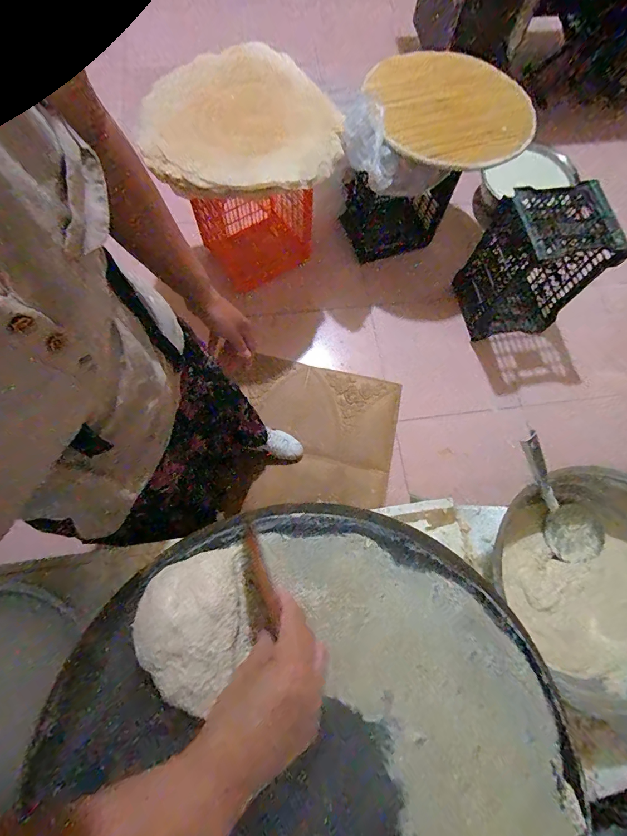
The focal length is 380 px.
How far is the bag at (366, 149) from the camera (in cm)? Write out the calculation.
Endpoints: (352, 99), (383, 193)
Actual size: about 27.4 cm
Size in pixels = sqrt((383 - 352)^2 + (193 - 99)^2) = 99 px
Depth = focal length * actual size / size in pixels = 380 * 27.4 / 99 = 105.2 cm
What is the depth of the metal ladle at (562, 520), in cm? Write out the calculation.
Endpoints: (529, 430), (593, 558)
Actual size: about 24.9 cm
Size in pixels = sqrt((593 - 529)^2 + (558 - 430)^2) = 143 px
Depth = focal length * actual size / size in pixels = 380 * 24.9 / 143 = 66.2 cm
